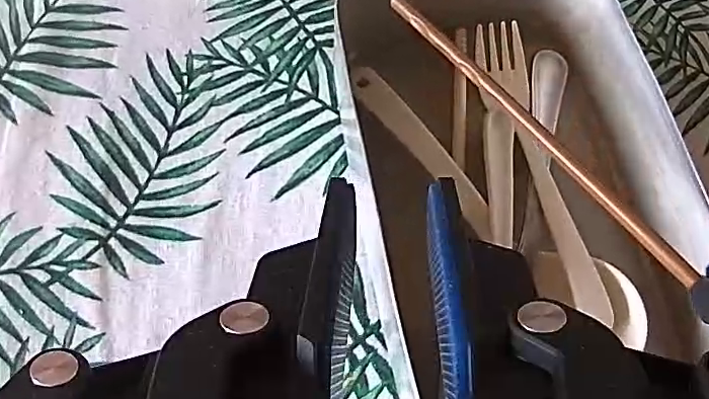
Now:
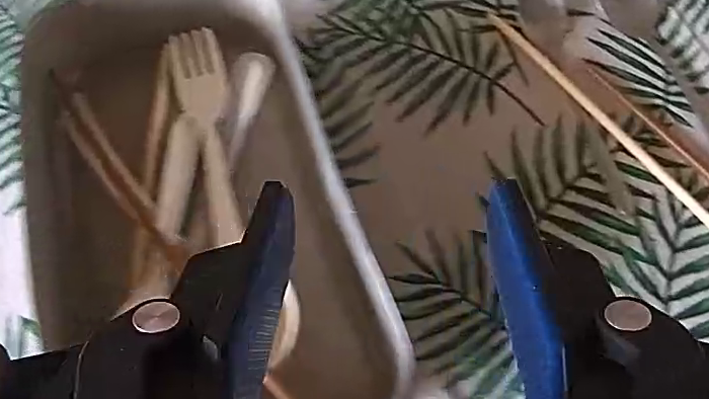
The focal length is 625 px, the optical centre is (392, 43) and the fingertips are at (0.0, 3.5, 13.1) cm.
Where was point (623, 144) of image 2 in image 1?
out of view
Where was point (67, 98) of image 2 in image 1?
[356, 75]
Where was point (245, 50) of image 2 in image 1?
[541, 47]
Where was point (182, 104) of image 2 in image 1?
[490, 97]
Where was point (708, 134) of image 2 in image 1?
out of view
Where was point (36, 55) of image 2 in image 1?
[350, 20]
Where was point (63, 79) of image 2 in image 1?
[355, 52]
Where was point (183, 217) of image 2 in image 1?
[512, 217]
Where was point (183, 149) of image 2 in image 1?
[499, 145]
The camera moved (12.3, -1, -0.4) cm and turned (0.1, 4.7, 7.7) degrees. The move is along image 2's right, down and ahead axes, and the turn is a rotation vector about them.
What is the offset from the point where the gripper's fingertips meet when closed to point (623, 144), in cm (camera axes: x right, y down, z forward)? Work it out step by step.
Match in image 1: out of view, so can't triangulate
Estimated depth ~ 30.2 cm
Right of the camera ~ 11.8 cm
Down from the camera ~ 5.2 cm
From the fingertips = (right, down, depth) - fingertips = (11.8, 5.2, 30.2) - (0.0, 3.5, 13.1) = (11.8, 1.7, 17.1) cm
Is that point where the fingertips would close? no
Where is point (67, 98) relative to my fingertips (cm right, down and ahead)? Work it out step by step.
Match in image 1: (356, 75)
Lens distortion: too large to triangulate
Estimated depth ~ 27.7 cm
Right of the camera ~ -16.0 cm
Down from the camera ~ 2.7 cm
From the fingertips = (right, down, depth) - fingertips = (-16.0, 2.7, 27.7) - (0.0, 3.5, 13.1) = (-16.0, -0.8, 14.6) cm
Is that point where the fingertips would close? no
